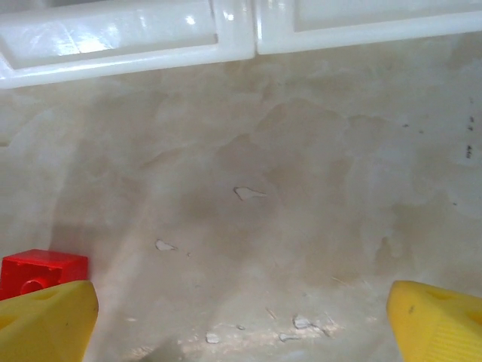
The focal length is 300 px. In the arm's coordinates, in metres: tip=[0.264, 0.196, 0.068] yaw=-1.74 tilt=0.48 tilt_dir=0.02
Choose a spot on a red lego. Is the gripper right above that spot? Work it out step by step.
Red lego: pixel (41, 271)
Spot straight below the gripper: (253, 254)
Gap right in the image ≈ -0.100 m
Gap up in the image ≈ -0.006 m
Image right, in the arm's axes = (cos(yaw), sin(yaw)) = (cos(-1.74), sin(-1.74)) = (-0.168, -0.986)
Image up, in the arm's axes = (-sin(yaw), cos(yaw)) = (0.986, -0.168)
Move = gap right * image right + gap up * image up = -0.100 * (-0.168, -0.986) + (-0.006) * (0.986, -0.168) = (0.011, 0.100) m
Goal = tip + move = (0.264, 0.196) + (0.011, 0.100) = (0.275, 0.296) m
Distance to move = sqrt(0.011^2 + 0.100^2) = 0.101 m
Lined up (within 0.02 m)? 0.101 >= 0.02, so no
